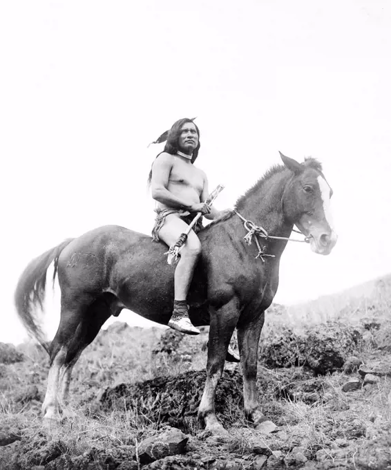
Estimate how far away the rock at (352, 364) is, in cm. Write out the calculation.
Edges: (357, 357), (345, 373)
True size ≈ 25.5 cm
Size in the image = √((357 - 345)² + (373 - 357)²) = 20 px
Focal length ≈ 540 px
Distance = focal length × true size / size in the image = 540 × 25.5 / 20 = 688.5 cm
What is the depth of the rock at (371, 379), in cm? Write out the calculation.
Edges: (363, 378), (379, 379)
True size ≈ 18.1 cm
Size in the image = √((379 - 363)² + (379 - 378)²) = 16 px
Distance = focal length × true size / size in the image = 540 × 18.1 / 16 = 610.9 cm
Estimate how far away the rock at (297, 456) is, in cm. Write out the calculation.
Edges: (284, 459), (307, 459)
True size ≈ 17.8 cm
Size in the image = 307 - 284 = 23 px
Distance = focal length × true size / size in the image = 540 × 17.8 / 23 = 417.9 cm
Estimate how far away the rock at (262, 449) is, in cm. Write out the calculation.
Edges: (251, 448), (272, 452)
True size ≈ 16.8 cm
Size in the image = √((272 - 251)² + (452 - 448)²) = 21 px
Distance = focal length × true size / size in the image = 540 × 16.8 / 21 = 432.0 cm
